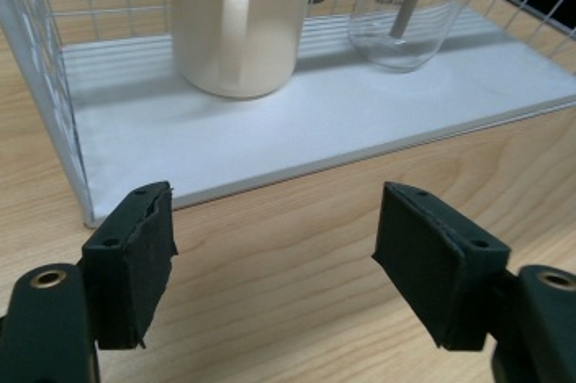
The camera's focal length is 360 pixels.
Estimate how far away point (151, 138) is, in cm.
20.4
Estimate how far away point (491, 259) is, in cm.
6.5
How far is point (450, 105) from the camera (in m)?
0.25
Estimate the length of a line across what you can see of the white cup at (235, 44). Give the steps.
True span: about 7.6 cm
Endpoints: (174, 44), (298, 44)
Span in pixels = 298 - 174 = 124 px
